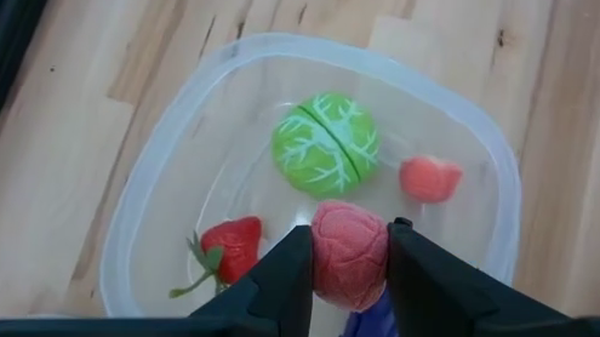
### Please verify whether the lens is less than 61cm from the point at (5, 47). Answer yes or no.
yes

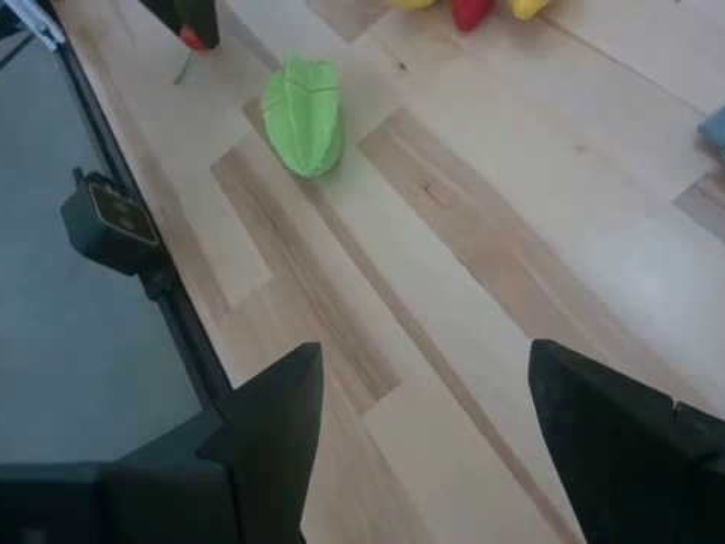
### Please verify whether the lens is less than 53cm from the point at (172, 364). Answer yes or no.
yes

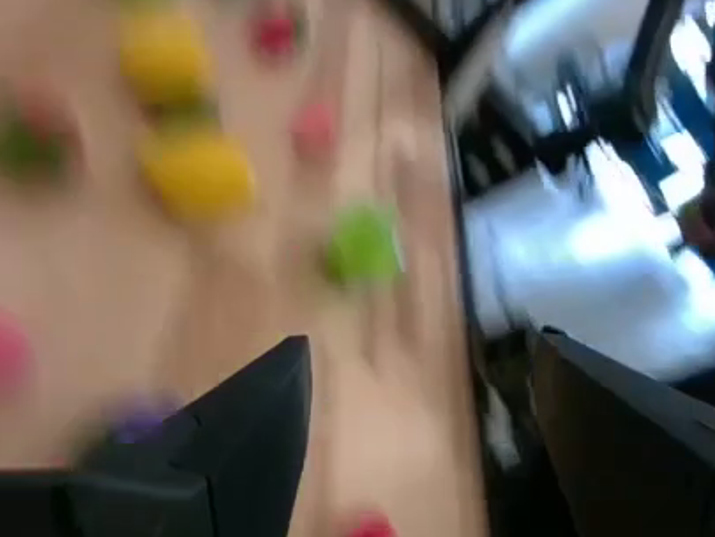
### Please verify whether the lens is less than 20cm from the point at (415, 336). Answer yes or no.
no

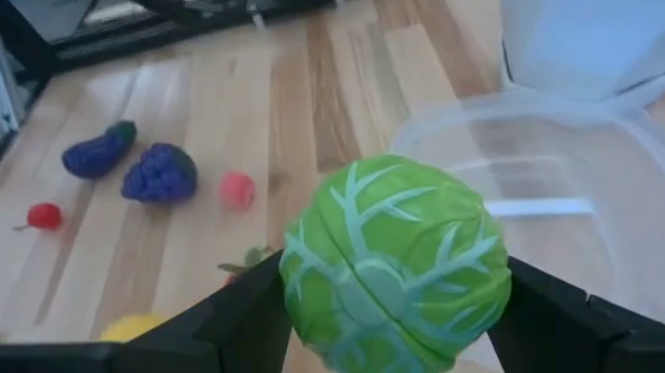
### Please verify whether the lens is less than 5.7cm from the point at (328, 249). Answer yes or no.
no

